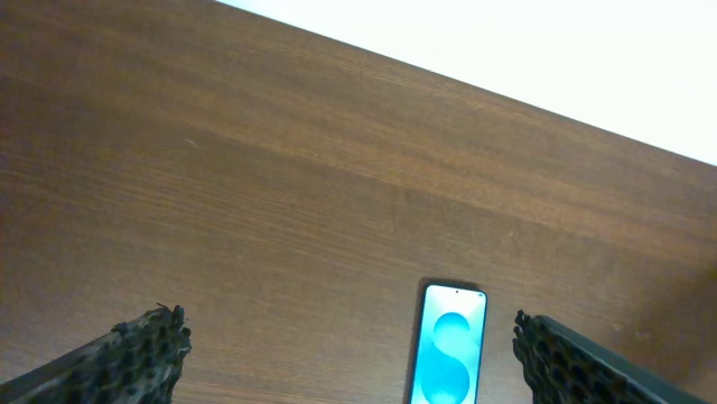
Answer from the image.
side offset from the gripper to the phone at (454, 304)	right 107 millimeters
gripper advance to level with the phone	248 millimeters
